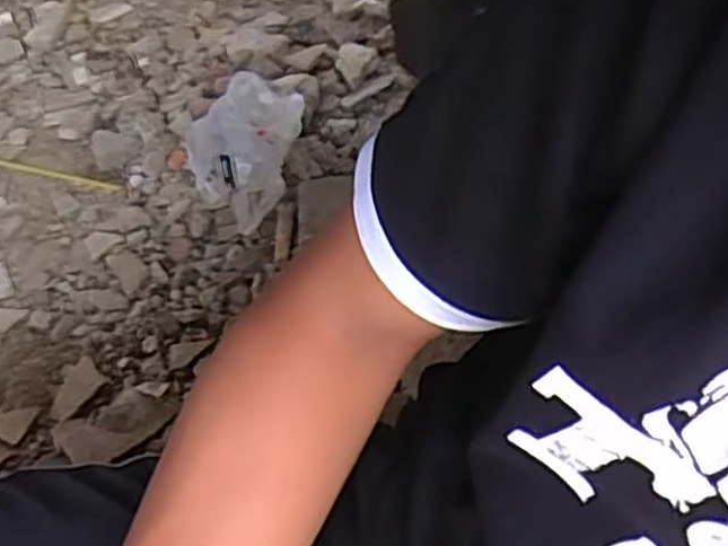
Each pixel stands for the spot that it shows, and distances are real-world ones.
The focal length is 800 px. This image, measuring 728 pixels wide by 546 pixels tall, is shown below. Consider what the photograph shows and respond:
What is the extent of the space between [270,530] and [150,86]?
81.4 centimetres

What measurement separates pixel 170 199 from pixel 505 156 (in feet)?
2.291

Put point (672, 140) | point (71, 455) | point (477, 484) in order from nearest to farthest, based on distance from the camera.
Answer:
point (672, 140) → point (477, 484) → point (71, 455)

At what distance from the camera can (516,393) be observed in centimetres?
28.1

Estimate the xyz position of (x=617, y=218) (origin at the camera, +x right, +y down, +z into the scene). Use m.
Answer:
(0.068, -0.015, 0.225)

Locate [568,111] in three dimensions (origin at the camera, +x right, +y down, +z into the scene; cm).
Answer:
(5.9, -4.7, 24.0)

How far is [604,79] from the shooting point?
0.227m

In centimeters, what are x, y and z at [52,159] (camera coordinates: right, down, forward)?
(-38.5, -14.0, 94.9)

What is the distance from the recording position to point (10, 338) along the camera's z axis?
77.2 cm

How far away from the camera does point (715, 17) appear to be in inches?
7.83

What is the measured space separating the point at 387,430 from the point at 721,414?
0.181 m

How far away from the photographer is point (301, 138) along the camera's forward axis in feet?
3.132

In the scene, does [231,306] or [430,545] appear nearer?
[430,545]

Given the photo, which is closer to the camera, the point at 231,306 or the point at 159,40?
the point at 231,306

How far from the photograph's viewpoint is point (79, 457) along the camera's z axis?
671 mm

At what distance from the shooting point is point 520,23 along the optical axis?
0.256m

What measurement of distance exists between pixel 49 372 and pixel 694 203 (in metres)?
0.666

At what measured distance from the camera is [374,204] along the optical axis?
1.080ft

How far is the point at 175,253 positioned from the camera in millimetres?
849

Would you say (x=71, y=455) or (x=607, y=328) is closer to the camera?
(x=607, y=328)

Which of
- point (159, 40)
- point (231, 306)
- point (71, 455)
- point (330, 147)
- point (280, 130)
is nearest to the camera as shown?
point (71, 455)

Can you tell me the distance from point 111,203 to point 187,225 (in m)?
0.106

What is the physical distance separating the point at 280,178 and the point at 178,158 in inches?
6.32
